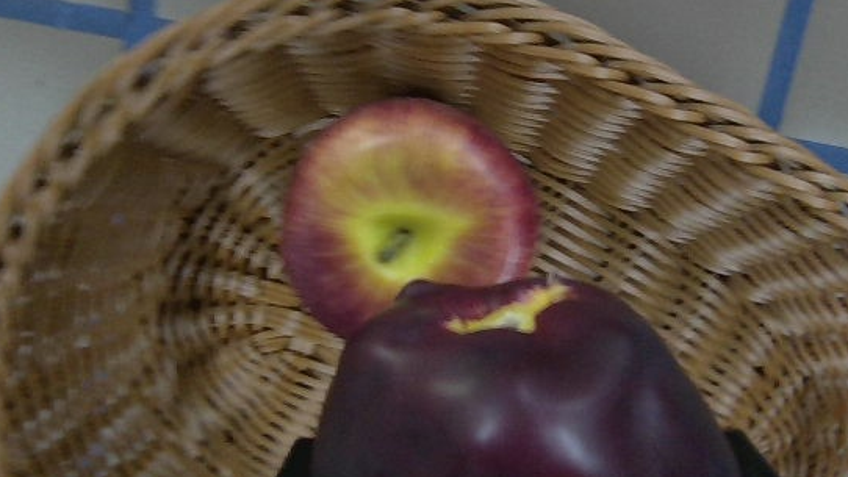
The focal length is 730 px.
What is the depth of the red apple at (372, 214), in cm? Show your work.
Actual size ≈ 6.9 cm
Opposite edges: (282, 245), (520, 165)
Size in the image = √((520 - 282)² + (245 - 165)²) = 251 px
Distance from the camera = focal length × actual size / size in the image = 730 × 6.9 / 251 = 20.1 cm
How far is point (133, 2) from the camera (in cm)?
25.6
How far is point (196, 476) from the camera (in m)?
0.262
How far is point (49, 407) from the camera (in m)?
0.222
